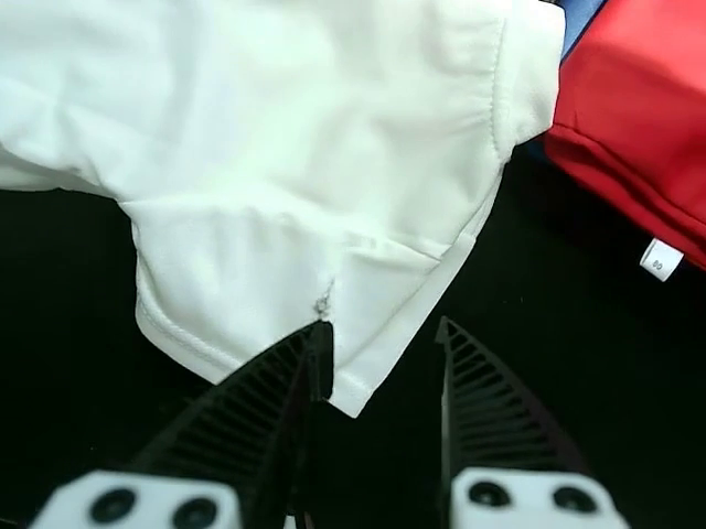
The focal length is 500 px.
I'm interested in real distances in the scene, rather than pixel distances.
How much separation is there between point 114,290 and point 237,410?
157mm

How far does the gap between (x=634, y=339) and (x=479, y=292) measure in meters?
0.087

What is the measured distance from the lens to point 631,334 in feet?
0.851

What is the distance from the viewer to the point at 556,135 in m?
0.210

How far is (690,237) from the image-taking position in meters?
0.217

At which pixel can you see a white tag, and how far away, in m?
[660, 259], 0.221 m

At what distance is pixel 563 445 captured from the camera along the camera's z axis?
0.292 ft

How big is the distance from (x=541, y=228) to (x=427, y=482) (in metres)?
0.138

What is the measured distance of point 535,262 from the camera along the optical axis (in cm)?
25.2

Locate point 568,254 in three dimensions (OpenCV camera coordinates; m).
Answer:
(0.111, -0.002, 0.253)

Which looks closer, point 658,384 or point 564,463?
point 564,463

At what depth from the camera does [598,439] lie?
10.25 inches

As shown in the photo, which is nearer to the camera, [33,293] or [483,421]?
[483,421]

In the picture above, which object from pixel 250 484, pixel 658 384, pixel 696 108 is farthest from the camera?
pixel 658 384

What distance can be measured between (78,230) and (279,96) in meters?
0.110

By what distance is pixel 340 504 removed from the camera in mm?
246

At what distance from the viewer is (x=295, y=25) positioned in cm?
20.2

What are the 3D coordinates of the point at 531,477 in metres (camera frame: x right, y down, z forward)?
(0.028, 0.034, 0.078)
